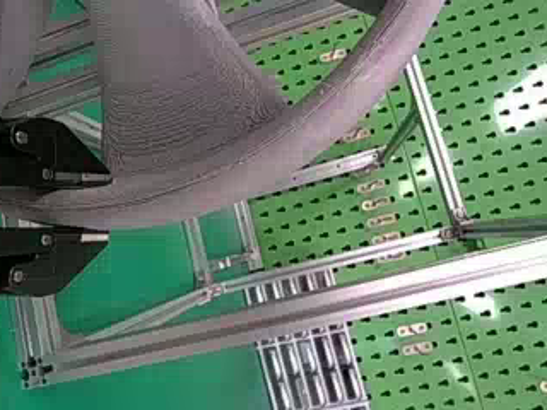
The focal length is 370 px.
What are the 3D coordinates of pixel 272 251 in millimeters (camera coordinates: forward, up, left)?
(1053, -134, 4)

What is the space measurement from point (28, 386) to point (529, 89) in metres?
1.22

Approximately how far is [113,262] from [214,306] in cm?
31.6

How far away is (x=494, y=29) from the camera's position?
3.361 ft

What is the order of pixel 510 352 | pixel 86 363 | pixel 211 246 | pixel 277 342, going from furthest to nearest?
pixel 510 352 > pixel 277 342 > pixel 211 246 > pixel 86 363

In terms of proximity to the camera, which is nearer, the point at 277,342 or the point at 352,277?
the point at 277,342

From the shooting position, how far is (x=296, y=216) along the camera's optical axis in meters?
1.06

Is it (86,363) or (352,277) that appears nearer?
(86,363)

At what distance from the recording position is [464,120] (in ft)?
3.34

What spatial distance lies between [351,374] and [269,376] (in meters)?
0.19

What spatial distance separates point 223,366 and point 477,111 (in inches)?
35.95

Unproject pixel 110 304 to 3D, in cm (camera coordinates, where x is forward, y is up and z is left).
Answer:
(36.2, -10.1, 16.5)

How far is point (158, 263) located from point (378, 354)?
75.2cm

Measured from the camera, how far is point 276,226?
1064mm

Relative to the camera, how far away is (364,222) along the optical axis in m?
1.03

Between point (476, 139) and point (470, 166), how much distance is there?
7.6 centimetres

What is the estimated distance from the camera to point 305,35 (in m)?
1.09

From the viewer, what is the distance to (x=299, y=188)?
106.2cm

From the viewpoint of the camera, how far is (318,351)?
877mm

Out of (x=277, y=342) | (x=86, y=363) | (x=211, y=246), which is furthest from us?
(x=277, y=342)

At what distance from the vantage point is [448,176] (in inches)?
23.06

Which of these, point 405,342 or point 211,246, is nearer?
point 211,246

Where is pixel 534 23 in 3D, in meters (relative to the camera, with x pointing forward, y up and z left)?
(1.013, 0.487, -0.695)
